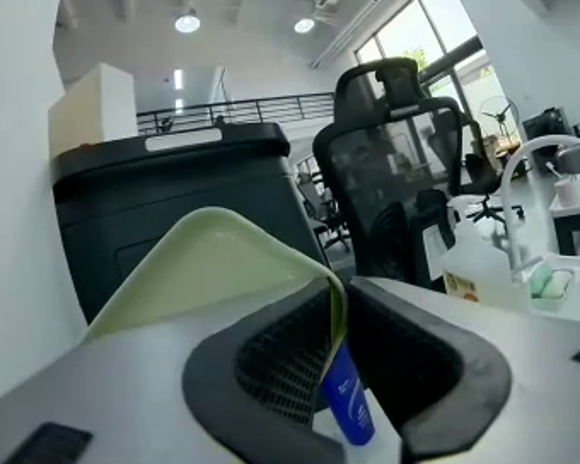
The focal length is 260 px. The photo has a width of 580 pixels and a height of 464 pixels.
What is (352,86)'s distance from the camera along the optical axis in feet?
2.085

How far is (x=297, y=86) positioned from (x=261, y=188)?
6525mm

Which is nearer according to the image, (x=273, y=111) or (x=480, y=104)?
(x=480, y=104)

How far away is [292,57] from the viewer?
5767mm

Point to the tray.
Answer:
(191, 266)

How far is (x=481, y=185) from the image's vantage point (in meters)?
1.849

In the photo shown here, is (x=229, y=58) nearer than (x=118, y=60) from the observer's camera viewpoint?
No

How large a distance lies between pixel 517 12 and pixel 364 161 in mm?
5125

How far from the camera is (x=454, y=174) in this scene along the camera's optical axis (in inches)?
29.75

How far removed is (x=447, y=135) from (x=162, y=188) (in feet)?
2.654

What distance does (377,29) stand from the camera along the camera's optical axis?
15.829 feet

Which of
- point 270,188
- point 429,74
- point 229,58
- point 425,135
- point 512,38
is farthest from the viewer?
point 229,58

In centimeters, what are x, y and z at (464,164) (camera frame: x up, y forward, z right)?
(54.3, 195.1, 158.5)

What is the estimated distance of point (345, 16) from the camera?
4704 mm

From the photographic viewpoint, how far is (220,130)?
1.445ft

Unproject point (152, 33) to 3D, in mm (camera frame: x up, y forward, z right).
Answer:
(3971, 4260, -3197)

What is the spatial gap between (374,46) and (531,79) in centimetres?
397.6

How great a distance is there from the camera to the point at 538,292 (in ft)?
1.351
